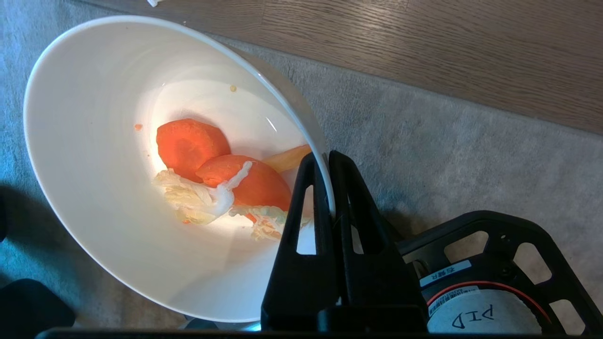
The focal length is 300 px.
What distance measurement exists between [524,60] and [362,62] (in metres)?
0.325

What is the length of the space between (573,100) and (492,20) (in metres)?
0.234

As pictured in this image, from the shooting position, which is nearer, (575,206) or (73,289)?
(575,206)

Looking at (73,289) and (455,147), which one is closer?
(455,147)

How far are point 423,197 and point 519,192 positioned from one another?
20.9 cm

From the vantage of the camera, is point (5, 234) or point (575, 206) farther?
point (5, 234)

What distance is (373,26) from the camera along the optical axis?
2.107 feet

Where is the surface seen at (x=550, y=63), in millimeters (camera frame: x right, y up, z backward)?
(498, 219, -606)

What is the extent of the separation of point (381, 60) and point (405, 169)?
25.4cm

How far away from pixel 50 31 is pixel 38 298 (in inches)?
33.83

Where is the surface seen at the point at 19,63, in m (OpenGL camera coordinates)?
(-0.771, 0.294, -0.811)

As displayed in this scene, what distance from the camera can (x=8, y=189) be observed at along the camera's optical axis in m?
0.942

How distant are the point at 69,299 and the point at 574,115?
1.531m

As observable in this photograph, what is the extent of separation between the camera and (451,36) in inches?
24.52

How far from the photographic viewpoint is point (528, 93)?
24.71 inches

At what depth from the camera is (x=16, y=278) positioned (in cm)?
104.5

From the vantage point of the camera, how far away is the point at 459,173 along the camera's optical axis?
0.696 m

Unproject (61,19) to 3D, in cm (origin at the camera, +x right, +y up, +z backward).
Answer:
(-61.1, 38.5, -75.6)

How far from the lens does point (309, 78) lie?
693 millimetres

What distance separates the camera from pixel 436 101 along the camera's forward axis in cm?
66.2

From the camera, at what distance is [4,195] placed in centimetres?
95.3
